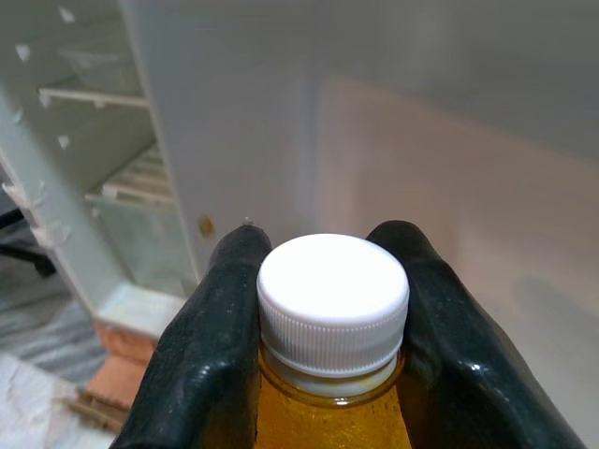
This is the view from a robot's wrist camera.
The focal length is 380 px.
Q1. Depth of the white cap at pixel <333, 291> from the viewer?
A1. about 2.5 in

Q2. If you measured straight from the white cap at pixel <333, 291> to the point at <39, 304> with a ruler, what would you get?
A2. about 47.6 in

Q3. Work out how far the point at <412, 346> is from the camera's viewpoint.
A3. about 2.5 in

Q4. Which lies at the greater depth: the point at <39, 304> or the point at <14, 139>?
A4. the point at <39, 304>

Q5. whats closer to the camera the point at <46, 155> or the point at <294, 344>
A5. the point at <294, 344>

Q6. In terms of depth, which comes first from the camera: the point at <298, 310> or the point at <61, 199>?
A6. the point at <298, 310>

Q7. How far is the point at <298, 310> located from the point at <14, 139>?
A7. about 23.5 in

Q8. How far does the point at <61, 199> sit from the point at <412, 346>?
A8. about 25.6 in

